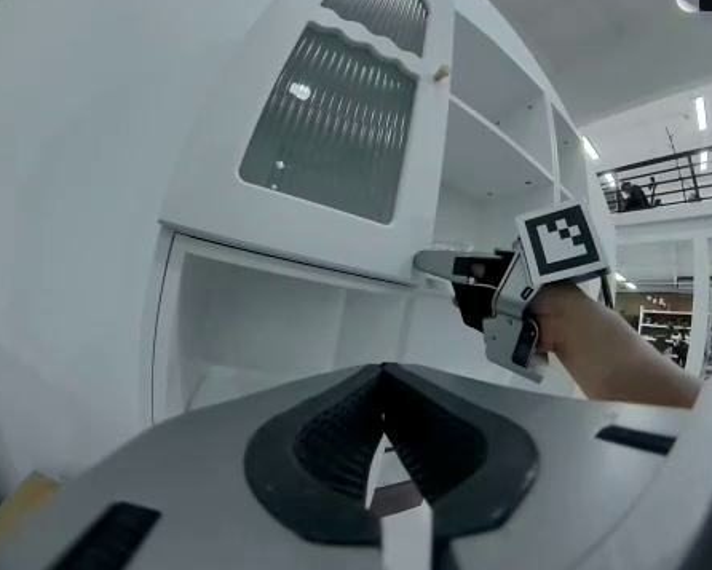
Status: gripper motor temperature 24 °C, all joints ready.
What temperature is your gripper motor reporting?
My gripper motor is reporting 24 °C.
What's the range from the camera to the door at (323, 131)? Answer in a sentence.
Seen from the camera, the door at (323, 131) lies at a depth of 233 mm.
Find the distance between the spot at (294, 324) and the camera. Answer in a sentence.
The distance between the lens and the spot at (294, 324) is 495 mm.
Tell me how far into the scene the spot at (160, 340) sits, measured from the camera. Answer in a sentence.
From the lens, the spot at (160, 340) is about 210 mm away.
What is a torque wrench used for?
It tightens a bolt or nut to a specific torque.
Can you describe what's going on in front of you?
A white cabinet with a ribbed glass door and open shelves stands in front of me. Someone's arm reaches in from the right with a hand-held gripper that carries a black-and-white square marker, and its tip is at the edge of the cabinet door. Behind it is a large indoor space with ceiling lights and a railing on an upper level.
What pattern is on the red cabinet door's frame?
The door's frame is white, not red, and looks plain.
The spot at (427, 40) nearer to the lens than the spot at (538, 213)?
No
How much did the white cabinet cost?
I can't tell the cabinet's price from what I see.
